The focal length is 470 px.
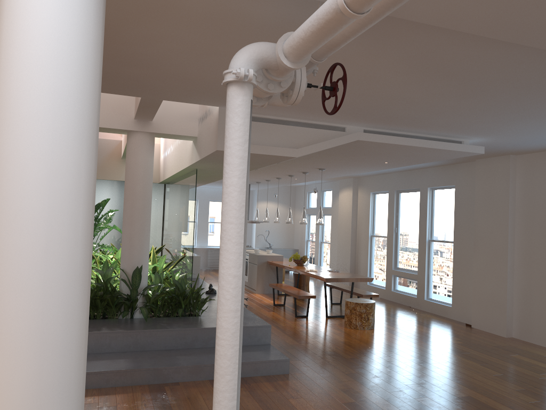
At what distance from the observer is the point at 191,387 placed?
14.4 feet

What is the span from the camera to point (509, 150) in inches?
264

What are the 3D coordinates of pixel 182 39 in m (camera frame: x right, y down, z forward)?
(-0.58, -1.06, 3.03)

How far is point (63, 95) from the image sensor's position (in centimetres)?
149

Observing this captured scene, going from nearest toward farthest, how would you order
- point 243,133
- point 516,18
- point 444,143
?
point 243,133, point 516,18, point 444,143

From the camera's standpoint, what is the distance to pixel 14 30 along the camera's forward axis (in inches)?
57.7

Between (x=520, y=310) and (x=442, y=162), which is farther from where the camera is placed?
(x=442, y=162)

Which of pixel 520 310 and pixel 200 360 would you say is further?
pixel 520 310

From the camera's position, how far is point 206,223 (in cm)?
1476

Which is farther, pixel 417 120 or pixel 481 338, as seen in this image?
pixel 481 338

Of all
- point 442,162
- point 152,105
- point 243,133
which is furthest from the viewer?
point 442,162

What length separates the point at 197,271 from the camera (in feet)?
31.3

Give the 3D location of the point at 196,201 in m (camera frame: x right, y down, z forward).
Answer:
(-2.39, -0.11, 14.80)

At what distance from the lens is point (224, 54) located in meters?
3.27

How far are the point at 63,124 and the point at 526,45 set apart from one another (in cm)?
250

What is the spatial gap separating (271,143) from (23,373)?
12.9 feet

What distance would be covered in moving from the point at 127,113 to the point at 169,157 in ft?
9.04

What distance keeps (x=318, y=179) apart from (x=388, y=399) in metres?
6.51

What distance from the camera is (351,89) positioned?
398 centimetres

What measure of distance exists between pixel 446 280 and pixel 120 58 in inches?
277

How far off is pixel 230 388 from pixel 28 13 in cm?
147

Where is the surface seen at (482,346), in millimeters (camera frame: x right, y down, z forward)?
(2820, 1907, 6371)

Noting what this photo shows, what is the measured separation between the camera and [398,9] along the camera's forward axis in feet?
7.58
